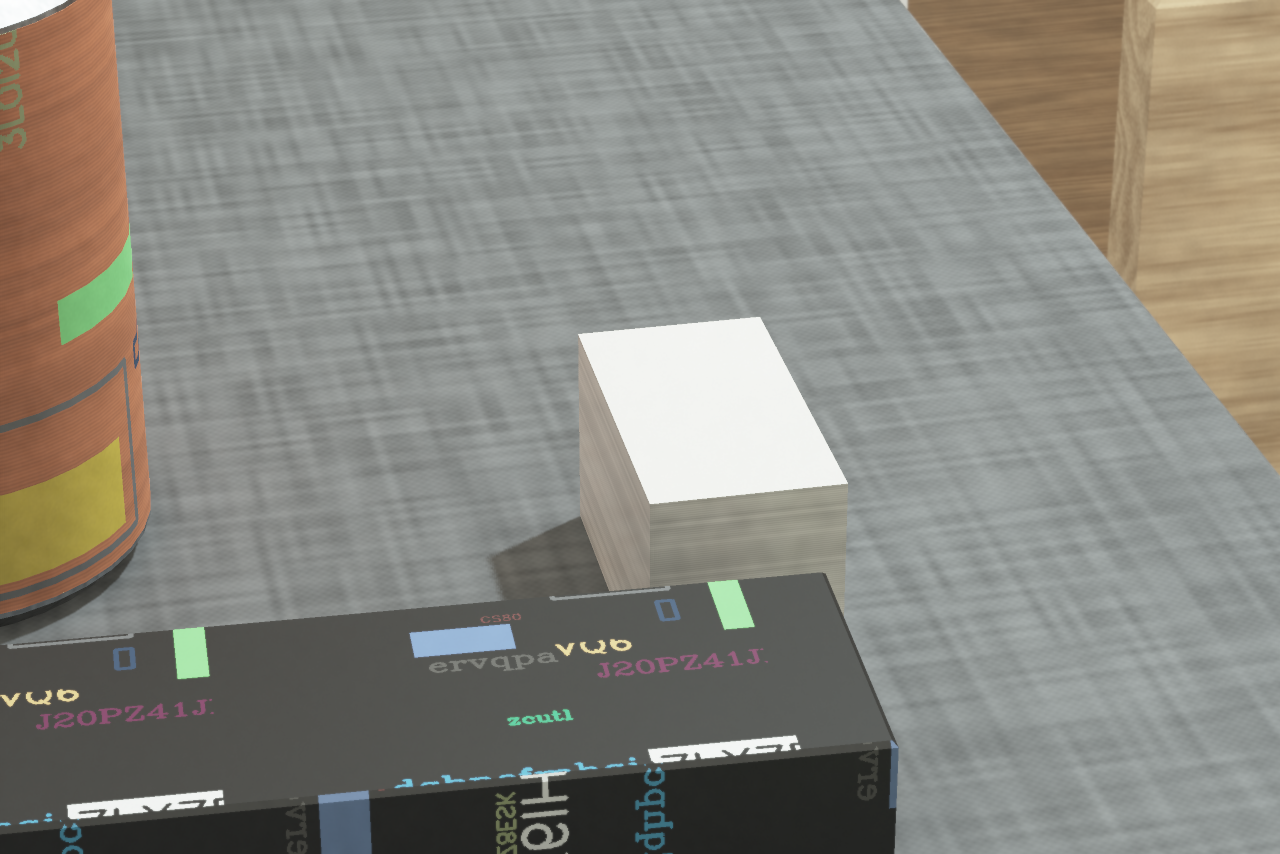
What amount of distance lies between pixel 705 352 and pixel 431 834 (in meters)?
0.138

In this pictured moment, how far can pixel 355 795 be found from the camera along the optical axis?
1.556ft

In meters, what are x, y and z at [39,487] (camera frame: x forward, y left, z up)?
(0.571, 0.098, -0.010)

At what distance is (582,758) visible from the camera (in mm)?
481

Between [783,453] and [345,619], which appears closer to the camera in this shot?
[345,619]

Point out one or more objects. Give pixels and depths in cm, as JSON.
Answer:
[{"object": "block", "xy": [703, 460], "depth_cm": 55.8}]

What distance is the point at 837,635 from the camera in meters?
0.509

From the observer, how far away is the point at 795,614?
0.515 m

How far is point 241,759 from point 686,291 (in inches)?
9.15

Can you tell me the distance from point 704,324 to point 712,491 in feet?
0.191

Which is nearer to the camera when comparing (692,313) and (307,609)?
(307,609)

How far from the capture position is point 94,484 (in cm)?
58.0

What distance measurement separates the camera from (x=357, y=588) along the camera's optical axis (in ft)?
1.946

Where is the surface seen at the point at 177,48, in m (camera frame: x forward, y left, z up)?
(0.804, 0.106, 0.087)

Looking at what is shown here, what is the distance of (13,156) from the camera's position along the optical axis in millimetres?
543

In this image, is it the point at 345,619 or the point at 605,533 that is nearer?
the point at 345,619

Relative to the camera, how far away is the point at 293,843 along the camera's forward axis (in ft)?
1.561
